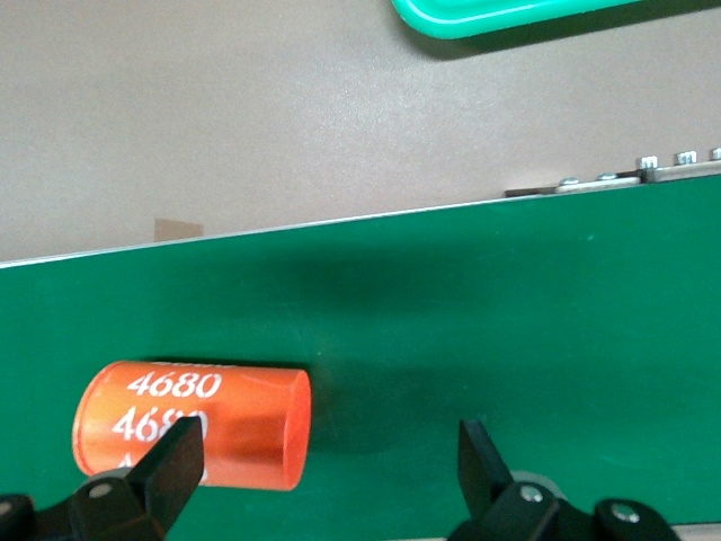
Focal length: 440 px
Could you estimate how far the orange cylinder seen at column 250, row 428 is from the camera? 160 mm
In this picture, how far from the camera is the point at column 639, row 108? 226 mm
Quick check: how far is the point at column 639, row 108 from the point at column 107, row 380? 284 mm
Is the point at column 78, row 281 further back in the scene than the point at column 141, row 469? yep
